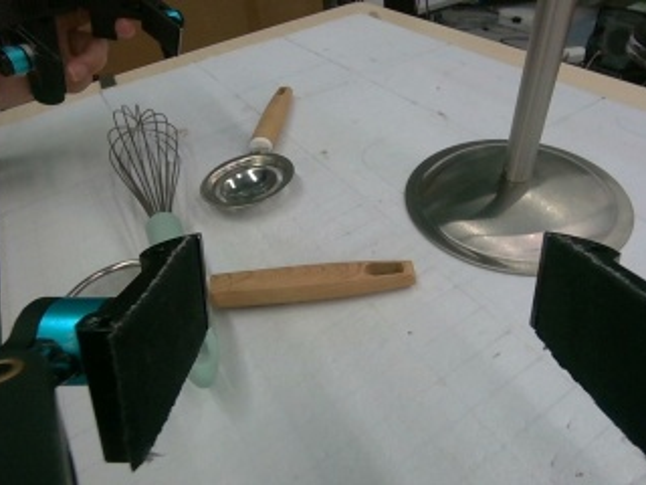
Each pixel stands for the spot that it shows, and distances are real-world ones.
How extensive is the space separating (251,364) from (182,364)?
0.150 m

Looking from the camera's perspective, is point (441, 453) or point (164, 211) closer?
point (441, 453)

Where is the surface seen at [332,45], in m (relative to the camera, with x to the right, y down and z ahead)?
(0.012, -0.256, 0.569)

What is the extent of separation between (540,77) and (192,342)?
0.792ft

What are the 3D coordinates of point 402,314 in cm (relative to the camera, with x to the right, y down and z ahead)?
(4.4, 4.0, 24.3)

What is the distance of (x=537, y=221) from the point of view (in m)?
0.275

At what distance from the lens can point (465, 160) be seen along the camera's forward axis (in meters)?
0.339

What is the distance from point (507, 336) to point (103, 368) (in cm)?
20.7

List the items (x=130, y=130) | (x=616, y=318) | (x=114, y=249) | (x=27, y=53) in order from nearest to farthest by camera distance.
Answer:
(x=616, y=318) → (x=27, y=53) → (x=114, y=249) → (x=130, y=130)

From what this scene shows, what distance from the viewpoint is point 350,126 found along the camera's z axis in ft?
1.338

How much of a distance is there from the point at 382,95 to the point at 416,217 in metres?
0.199

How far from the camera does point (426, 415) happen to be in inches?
7.83

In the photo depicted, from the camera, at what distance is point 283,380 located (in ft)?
0.727

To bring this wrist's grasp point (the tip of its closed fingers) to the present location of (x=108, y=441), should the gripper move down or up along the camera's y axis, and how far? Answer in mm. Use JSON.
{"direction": "down", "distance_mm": 22}

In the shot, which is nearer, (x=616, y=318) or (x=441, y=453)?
(x=616, y=318)

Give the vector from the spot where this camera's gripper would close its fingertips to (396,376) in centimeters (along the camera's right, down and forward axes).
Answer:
(2.7, 5.8, 10.3)

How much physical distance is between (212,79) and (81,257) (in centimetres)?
30.2

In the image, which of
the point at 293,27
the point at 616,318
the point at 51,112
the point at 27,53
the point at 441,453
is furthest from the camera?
the point at 293,27

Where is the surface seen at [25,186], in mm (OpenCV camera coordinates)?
(-270, -50, 396)

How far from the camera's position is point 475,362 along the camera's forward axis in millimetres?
215

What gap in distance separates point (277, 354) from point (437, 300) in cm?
9.4

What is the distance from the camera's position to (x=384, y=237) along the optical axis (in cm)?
29.2

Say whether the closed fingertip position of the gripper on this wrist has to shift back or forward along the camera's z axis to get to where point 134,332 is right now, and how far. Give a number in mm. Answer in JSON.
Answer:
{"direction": "back", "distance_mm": 44}

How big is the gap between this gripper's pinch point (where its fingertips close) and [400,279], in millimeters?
143

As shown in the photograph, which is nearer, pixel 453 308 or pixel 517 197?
pixel 453 308

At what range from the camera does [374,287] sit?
25.0 centimetres

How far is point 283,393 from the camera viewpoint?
217 millimetres
